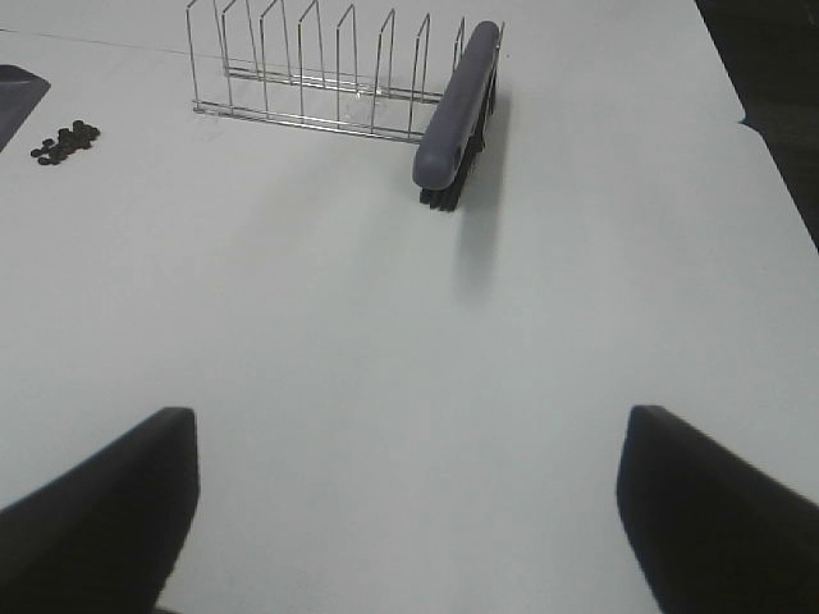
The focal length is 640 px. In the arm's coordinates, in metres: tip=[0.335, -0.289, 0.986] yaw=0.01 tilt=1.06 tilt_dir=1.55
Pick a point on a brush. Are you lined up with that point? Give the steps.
Brush: pixel (454, 109)
Where the gripper would land, going straight down: below the image
Offset right in the image ≈ 0.047 m
Offset up in the image ≈ 0.336 m
Image right, in the arm's axes = (cos(yaw), sin(yaw)) = (cos(0.01), sin(0.01)) = (1.000, 0.010)
Image up, in the arm's axes = (-sin(yaw), cos(yaw)) = (-0.010, 1.000)
Move = offset right · image right + offset up · image up = 0.047 · (1.000, 0.010) + 0.336 · (-0.010, 1.000) = (0.044, 0.336) m
Goal = tip + move = (0.335, -0.289) + (0.044, 0.336) = (0.379, 0.047) m
Length of the move = √(0.044² + 0.336²) = 0.339 m
Lined up (within 0.02 m)? 0.339 ≥ 0.02, so no
